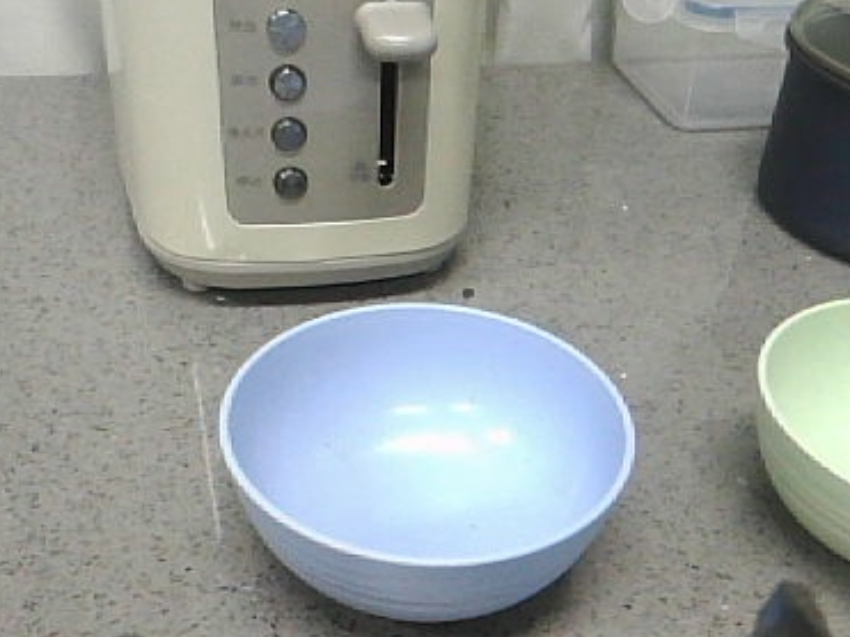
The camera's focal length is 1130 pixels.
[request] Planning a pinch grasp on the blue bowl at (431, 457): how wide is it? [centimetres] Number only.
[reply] 12.5
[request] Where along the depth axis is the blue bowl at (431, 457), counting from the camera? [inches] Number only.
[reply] 16.3
